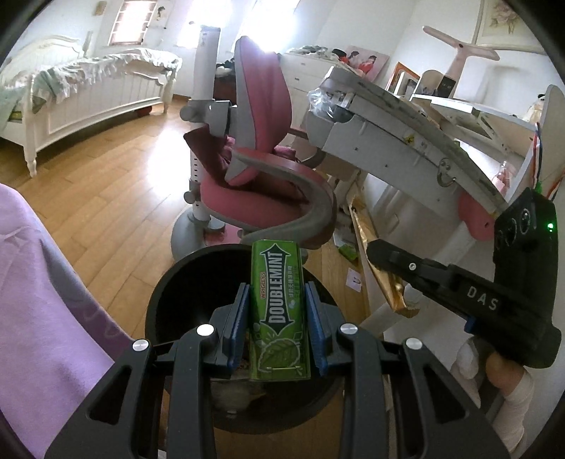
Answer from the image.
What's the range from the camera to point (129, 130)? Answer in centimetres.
153.2 cm

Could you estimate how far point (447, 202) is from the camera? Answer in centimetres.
32.6 cm

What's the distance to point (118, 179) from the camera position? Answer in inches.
40.7 in

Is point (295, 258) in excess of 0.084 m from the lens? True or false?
true

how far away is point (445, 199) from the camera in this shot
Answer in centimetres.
32.3 cm

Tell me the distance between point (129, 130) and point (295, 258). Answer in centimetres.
224.2 cm

